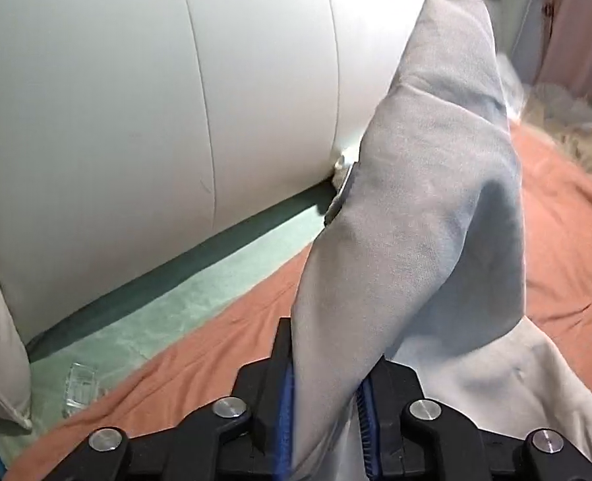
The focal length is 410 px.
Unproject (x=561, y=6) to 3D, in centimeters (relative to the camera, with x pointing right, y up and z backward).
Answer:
(94.2, 83.9, -104.2)

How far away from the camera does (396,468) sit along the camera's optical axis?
0.216 feet

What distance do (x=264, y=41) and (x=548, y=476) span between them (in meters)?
0.42

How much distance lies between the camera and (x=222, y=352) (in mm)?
378

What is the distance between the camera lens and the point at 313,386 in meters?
0.09

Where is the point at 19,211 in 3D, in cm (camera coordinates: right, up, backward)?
(-21.5, 2.0, -26.1)

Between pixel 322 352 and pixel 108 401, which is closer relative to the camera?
pixel 322 352

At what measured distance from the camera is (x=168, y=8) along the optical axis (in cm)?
28.8

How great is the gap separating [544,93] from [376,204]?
1.43 meters

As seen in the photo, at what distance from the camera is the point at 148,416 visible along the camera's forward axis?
31.3 centimetres

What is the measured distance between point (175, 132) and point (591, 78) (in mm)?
1478

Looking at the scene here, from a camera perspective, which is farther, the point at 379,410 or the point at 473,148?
the point at 473,148

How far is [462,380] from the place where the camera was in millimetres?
162

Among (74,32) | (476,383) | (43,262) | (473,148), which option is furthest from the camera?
(43,262)

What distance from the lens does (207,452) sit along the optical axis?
0.215 feet

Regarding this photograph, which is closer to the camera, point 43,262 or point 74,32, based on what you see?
point 74,32

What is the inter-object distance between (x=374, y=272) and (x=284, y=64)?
37.8 cm

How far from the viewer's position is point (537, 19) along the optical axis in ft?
3.68

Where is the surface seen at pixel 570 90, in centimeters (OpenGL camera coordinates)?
(98.1, 53.4, -113.8)

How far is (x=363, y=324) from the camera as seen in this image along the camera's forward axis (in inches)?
3.60

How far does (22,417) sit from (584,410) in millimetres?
442

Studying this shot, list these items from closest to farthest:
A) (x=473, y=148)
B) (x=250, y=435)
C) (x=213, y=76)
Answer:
(x=250, y=435) → (x=473, y=148) → (x=213, y=76)

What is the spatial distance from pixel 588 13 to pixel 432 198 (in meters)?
1.55
